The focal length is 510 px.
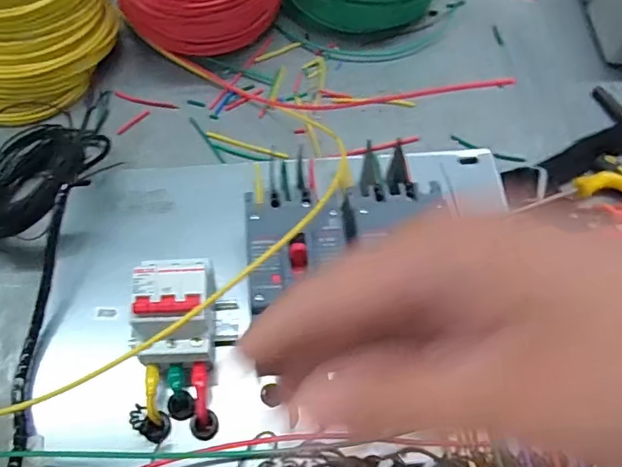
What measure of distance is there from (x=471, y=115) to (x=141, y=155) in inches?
13.68

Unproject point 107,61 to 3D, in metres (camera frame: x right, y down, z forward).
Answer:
(-0.237, -0.198, 0.581)

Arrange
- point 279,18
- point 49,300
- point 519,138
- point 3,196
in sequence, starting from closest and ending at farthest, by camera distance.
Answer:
1. point 49,300
2. point 3,196
3. point 519,138
4. point 279,18

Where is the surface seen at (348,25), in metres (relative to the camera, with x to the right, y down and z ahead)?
(0.040, -0.244, 0.629)

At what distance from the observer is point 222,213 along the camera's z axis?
49.9cm

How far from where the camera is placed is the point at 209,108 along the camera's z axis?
0.565 metres

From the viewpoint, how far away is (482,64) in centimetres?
61.0

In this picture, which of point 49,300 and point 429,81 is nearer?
point 49,300

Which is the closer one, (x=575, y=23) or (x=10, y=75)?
(x=10, y=75)

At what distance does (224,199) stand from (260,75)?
172 mm

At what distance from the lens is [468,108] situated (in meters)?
0.575

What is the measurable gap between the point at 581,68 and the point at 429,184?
0.982 ft

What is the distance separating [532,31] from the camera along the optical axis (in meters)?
0.638

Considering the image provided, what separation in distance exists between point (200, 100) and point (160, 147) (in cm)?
8.0

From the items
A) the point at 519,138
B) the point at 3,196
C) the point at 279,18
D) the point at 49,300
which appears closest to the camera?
the point at 49,300

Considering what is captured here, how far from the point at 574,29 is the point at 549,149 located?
19.1 centimetres

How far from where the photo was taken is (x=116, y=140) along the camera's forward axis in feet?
1.701

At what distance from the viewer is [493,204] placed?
0.497 meters

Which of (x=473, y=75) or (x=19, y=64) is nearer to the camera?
(x=19, y=64)

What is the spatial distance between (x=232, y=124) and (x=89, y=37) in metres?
0.186

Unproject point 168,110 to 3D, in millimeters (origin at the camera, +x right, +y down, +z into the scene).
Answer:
(-158, -135, 557)

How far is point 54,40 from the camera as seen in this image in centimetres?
53.1

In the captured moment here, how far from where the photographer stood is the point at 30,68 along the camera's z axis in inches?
20.42
